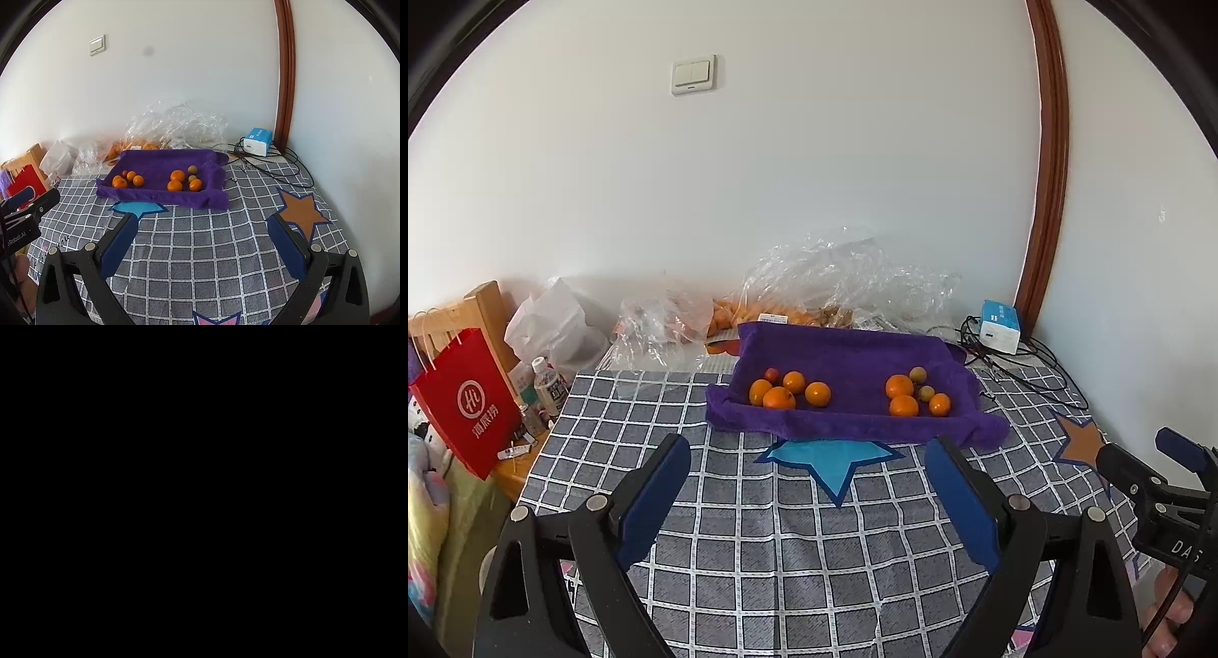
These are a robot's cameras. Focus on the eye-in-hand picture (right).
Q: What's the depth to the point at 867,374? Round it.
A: 0.49 meters
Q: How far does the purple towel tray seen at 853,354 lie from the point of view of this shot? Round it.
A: 0.53 meters
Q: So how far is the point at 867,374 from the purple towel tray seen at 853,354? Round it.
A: 0.05 meters
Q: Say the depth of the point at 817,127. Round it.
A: 0.49 meters
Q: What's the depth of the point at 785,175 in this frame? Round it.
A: 0.54 meters
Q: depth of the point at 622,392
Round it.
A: 0.40 meters
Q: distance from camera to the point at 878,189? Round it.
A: 0.56 meters
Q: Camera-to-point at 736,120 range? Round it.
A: 0.47 meters
